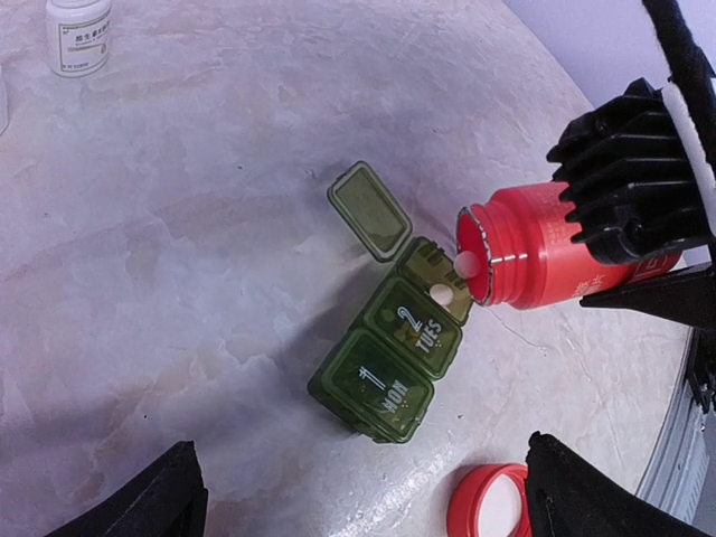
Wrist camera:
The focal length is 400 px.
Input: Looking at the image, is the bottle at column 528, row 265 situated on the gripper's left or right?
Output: Horizontally, the bottle at column 528, row 265 is offset from the gripper to the right.
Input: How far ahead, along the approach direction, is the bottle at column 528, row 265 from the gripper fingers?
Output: Measured along the approach axis, the fingertips are short of the bottle at column 528, row 265 by 0.061 meters.
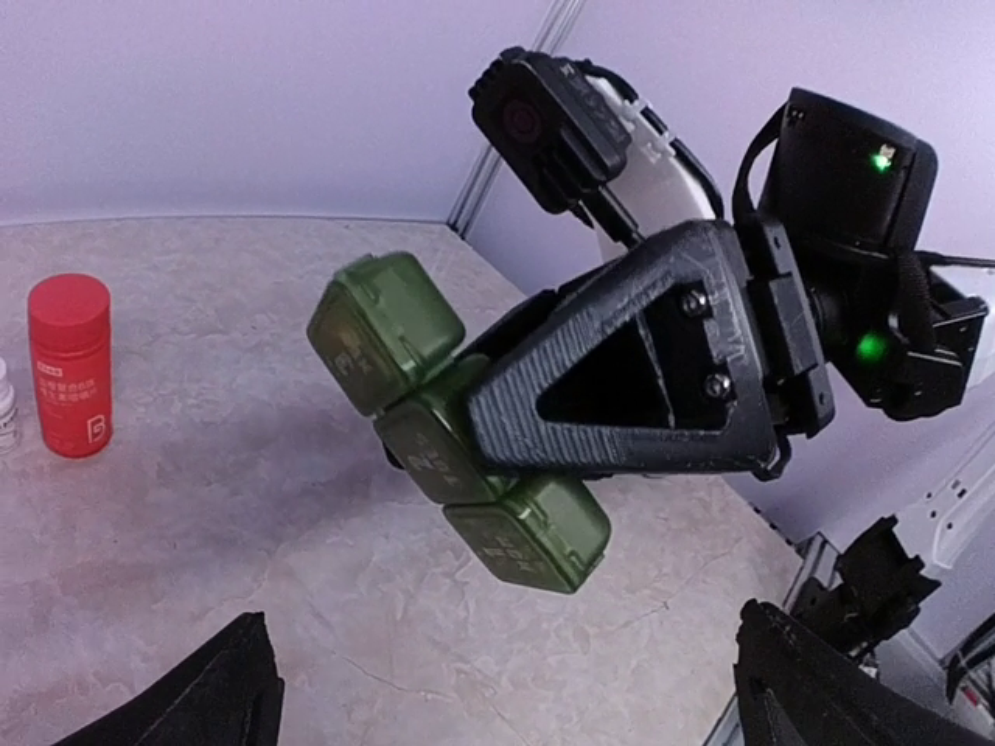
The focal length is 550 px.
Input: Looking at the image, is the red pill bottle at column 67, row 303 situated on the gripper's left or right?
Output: Horizontally, the red pill bottle is offset from the gripper to the left.
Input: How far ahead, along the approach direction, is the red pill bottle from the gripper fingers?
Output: Measured along the approach axis, the fingertips are short of the red pill bottle by 0.165 meters.
